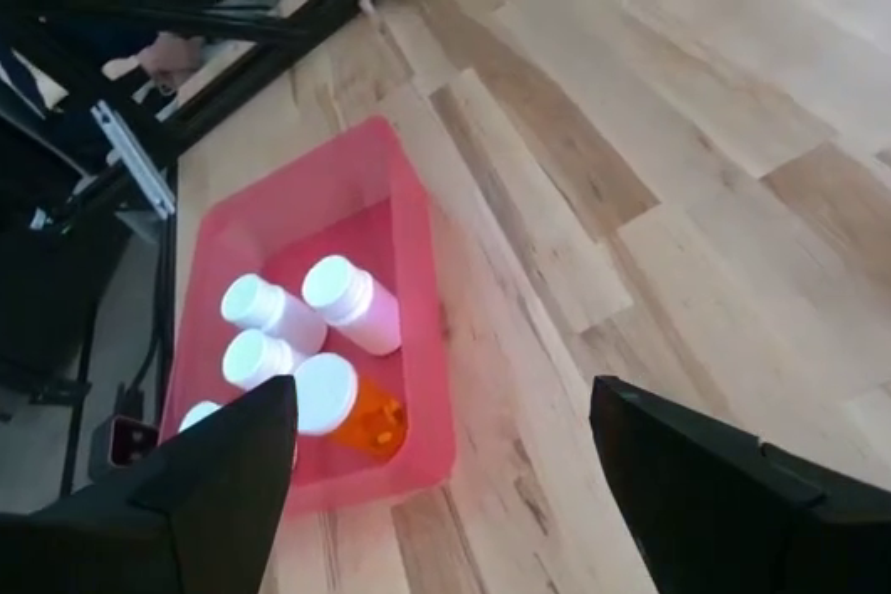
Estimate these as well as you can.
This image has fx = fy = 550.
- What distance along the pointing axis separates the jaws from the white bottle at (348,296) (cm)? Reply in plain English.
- Roughly 21 centimetres ahead of the tips.
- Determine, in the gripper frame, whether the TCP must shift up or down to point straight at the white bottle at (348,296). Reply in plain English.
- Move down.
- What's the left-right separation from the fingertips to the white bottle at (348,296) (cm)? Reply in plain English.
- 4 centimetres left, more or less.
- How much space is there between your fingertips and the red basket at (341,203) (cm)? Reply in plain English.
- 36 centimetres, roughly.
